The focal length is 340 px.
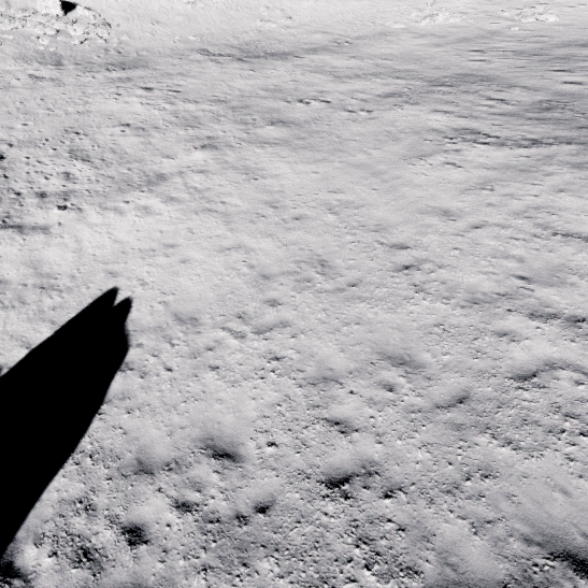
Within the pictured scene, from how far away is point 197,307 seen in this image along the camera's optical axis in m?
10.1

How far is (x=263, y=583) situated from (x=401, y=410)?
3718mm

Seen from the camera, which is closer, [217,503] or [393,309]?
[217,503]

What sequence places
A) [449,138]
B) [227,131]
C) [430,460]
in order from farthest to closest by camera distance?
[227,131] > [449,138] > [430,460]

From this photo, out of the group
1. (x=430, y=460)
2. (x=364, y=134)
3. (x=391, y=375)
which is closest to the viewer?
(x=430, y=460)

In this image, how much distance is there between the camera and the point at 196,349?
8.95 m

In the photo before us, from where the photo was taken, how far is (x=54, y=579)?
5.69 meters

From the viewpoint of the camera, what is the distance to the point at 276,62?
27.0 meters

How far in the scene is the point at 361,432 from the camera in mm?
6536

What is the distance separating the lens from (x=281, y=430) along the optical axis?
272 inches

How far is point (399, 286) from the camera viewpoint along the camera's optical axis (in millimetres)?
9192

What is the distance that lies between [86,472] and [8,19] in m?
42.4

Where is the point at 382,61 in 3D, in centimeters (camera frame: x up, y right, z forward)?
(1678, 643, 2555)

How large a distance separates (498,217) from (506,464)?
7534 millimetres

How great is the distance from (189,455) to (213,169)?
41.2 ft

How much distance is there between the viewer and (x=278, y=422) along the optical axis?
277 inches

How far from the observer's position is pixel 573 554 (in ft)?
14.7

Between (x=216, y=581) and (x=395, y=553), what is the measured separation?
280cm

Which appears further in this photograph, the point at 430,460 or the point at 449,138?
the point at 449,138

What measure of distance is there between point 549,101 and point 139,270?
776 inches

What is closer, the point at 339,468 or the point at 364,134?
the point at 339,468

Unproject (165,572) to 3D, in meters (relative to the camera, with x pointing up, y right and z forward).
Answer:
(-4.54, -2.09, 5.46)

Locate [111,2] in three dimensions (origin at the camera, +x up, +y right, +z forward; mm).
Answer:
(28791, -18061, 35948)
